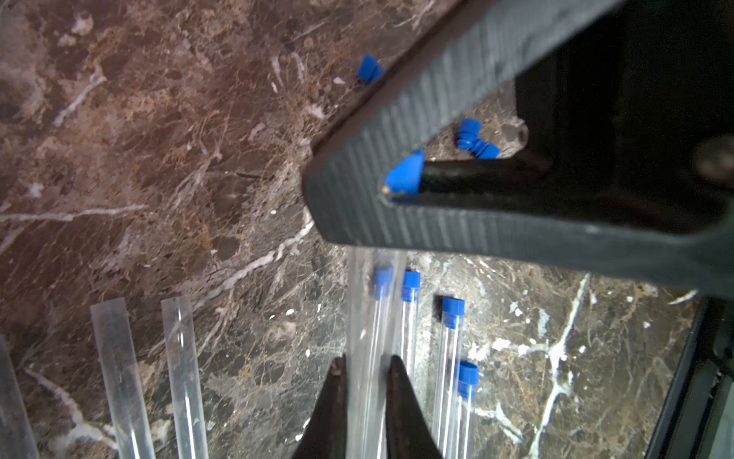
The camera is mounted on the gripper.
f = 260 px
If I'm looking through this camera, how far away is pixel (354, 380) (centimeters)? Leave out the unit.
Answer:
7.8
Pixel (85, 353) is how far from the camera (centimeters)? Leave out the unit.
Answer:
15.3
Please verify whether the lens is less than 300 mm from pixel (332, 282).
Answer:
Yes.
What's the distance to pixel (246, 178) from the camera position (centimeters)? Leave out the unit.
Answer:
17.9
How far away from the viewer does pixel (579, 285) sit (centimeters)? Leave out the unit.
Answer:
21.8
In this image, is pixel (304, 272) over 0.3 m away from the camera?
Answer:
No.
